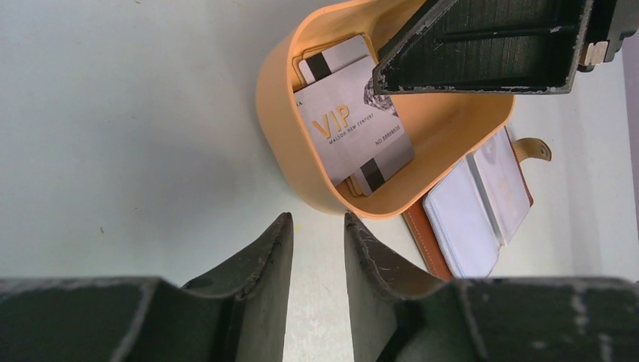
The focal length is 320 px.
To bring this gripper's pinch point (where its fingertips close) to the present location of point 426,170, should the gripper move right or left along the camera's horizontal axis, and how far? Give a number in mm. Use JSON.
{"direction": "right", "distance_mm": 66}

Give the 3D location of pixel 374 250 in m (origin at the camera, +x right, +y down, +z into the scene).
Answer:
(0.016, 0.021, 0.097)

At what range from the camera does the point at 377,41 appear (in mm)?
209

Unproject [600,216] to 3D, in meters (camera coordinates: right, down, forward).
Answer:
(0.385, 0.047, 0.443)

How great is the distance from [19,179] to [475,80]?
18.7 centimetres

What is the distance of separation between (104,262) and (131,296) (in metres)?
0.12

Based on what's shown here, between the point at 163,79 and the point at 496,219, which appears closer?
the point at 163,79

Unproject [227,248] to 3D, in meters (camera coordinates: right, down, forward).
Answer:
(-0.045, 0.032, 0.154)

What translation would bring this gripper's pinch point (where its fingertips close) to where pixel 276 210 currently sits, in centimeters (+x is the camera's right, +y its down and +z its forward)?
(-2.2, -0.3, 2.0)

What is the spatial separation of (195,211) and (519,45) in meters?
0.16

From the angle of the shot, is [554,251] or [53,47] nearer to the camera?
[53,47]

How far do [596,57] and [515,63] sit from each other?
2.9 centimetres

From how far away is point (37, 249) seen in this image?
11.6 cm

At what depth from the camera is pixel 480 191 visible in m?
0.26

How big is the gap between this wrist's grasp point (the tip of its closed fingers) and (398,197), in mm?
52

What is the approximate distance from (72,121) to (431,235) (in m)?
0.21

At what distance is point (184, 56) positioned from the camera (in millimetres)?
148

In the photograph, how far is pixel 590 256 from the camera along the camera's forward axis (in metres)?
0.41

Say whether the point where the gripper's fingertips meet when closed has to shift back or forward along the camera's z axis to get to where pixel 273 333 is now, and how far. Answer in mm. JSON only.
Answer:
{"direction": "back", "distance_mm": 65}

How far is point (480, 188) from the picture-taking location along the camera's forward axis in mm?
259

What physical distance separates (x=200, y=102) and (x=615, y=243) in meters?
0.60

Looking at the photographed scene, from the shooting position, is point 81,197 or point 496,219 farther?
point 496,219

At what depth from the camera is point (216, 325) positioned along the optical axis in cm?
4.8

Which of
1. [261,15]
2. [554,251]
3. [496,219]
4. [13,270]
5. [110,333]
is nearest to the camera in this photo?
[110,333]

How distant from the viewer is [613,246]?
46.5 centimetres

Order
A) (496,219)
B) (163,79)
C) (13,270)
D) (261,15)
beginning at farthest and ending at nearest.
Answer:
1. (496,219)
2. (261,15)
3. (163,79)
4. (13,270)

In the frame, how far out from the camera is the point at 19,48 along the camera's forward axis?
0.12 metres
